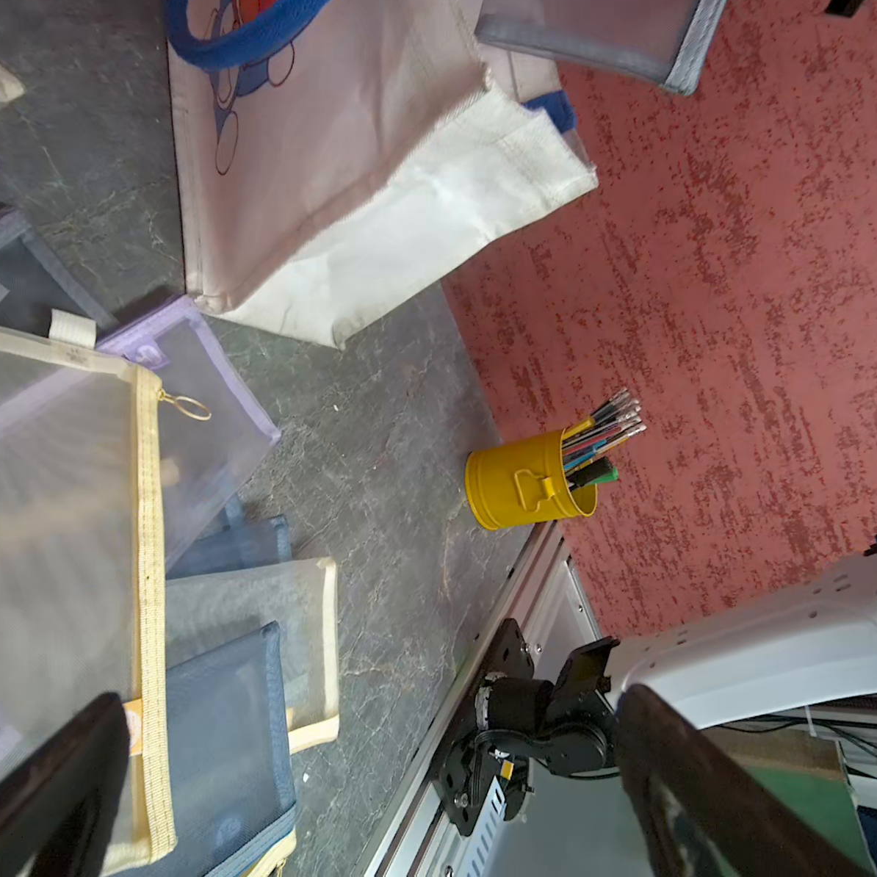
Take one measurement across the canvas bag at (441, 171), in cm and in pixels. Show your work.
Real size ≈ 28.9 cm
Endpoints: (178, 171), (593, 171)
Size in pixels = 593 - 178 = 415 px
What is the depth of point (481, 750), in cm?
45.9
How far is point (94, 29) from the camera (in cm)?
34.2
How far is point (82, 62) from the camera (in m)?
0.33
